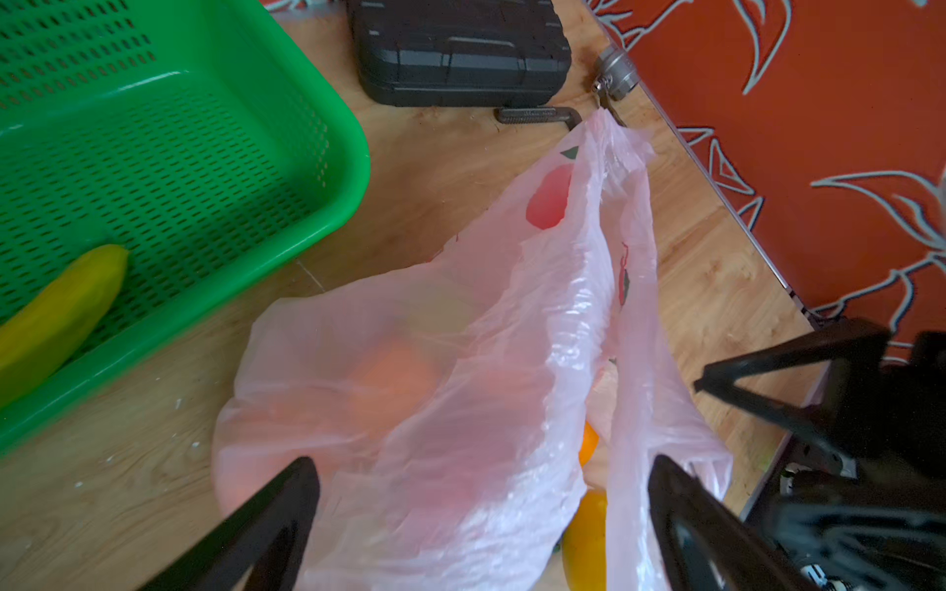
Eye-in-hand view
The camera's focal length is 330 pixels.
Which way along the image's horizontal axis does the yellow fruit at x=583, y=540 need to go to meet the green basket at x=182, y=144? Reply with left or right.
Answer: left
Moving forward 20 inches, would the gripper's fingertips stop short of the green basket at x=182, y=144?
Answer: no
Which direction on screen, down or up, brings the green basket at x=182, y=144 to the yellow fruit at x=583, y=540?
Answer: down
